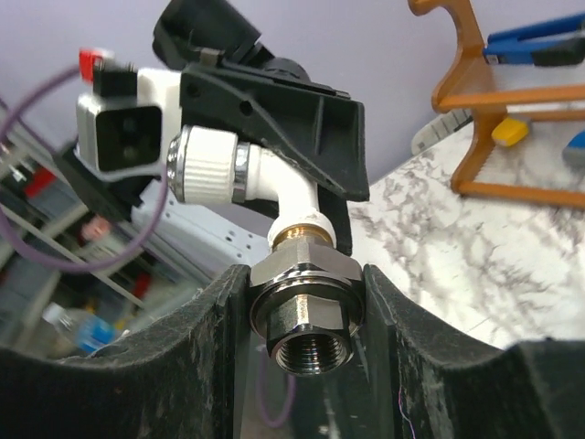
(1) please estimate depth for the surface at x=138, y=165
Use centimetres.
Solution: 25.6 centimeters.
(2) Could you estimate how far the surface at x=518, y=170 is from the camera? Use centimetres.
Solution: The depth is 59.4 centimeters.
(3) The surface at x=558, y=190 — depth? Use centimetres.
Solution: Roughly 50.5 centimeters from the viewpoint.
